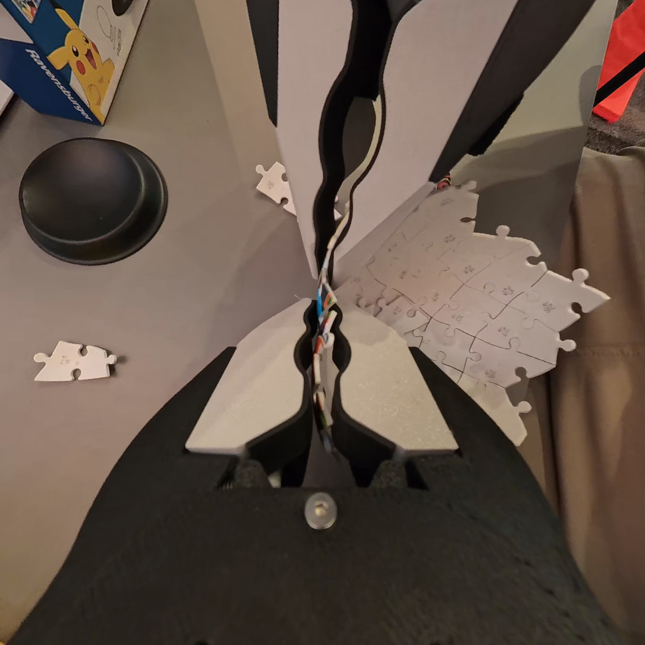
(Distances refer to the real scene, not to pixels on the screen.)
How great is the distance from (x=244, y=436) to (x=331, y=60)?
4.25 inches

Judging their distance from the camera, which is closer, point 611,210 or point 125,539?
point 125,539

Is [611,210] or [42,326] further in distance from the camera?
[611,210]

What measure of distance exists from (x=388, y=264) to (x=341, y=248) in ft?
0.196

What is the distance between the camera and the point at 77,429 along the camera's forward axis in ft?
0.528

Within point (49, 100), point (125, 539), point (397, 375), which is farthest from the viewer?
point (49, 100)

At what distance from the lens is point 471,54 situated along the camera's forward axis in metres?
0.066

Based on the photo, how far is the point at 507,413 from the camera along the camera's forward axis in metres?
0.140

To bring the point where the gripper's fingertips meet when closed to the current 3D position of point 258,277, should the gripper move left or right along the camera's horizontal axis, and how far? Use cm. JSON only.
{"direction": "left", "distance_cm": 4.3}

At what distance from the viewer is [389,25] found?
8.7 cm

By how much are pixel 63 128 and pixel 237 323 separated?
0.612 ft

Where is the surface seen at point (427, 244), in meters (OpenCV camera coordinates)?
(0.058, -0.043, 0.149)

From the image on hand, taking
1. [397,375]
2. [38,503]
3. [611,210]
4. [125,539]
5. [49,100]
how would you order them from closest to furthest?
[125,539]
[397,375]
[38,503]
[49,100]
[611,210]

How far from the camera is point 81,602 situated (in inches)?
1.54

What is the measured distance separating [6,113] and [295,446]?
302 millimetres

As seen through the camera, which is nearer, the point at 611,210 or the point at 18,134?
the point at 18,134

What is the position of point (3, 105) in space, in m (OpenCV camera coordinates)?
(-0.218, -0.148, 0.185)

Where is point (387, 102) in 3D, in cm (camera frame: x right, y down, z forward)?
(1.9, -6.4, 7.9)

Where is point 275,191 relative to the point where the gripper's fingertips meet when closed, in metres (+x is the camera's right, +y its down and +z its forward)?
(-0.033, -0.082, 0.048)

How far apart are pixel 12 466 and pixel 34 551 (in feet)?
0.157

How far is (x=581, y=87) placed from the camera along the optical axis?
22.6 cm

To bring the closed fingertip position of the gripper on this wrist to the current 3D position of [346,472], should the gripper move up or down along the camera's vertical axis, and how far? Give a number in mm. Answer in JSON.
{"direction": "down", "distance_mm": 103}

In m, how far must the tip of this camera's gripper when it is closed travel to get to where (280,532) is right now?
0.107

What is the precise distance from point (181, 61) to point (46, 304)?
0.201 metres

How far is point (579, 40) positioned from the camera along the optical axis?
0.233 metres

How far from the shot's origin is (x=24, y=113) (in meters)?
0.190

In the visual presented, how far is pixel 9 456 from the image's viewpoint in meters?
0.156
